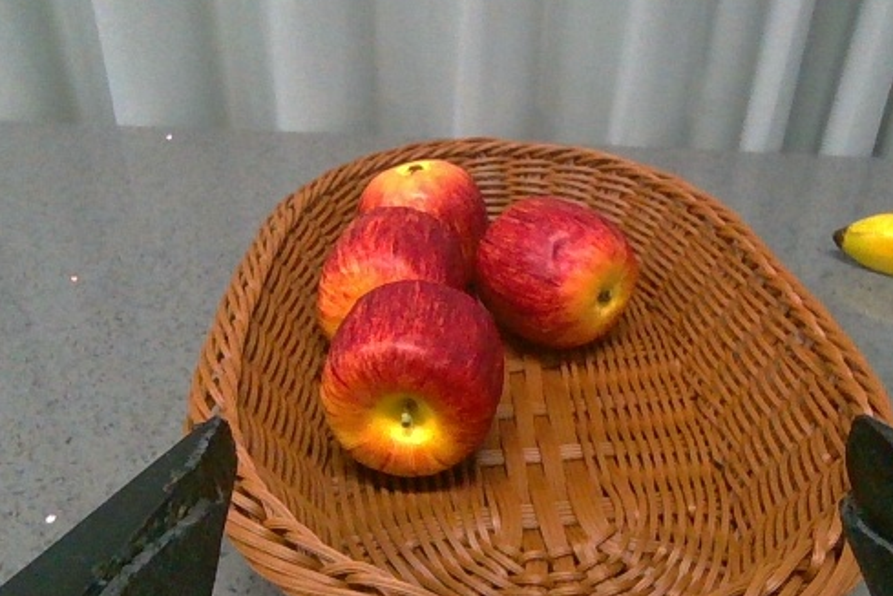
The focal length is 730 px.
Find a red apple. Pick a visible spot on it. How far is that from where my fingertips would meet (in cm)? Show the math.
Where the fingertips would meet: pixel (526, 429), depth ≈ 10.2 cm
Red apple: pixel (388, 245), depth ≈ 30.7 cm
Forward = object depth − fingertip depth = 30.7 − 10.2 = 20.5 cm
Right of the fingertips ≈ -4.0 cm
Down from the fingertips ≈ -3.4 cm
Total distance = √(forward² + right² + down²) = √(20.5² + (-4.0)² + (-3.4)²) = 21.2 cm
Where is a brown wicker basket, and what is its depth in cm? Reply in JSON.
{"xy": [636, 534], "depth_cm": 25.7}
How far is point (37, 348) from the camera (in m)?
0.364
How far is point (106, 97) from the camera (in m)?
0.679
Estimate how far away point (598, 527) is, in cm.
26.0
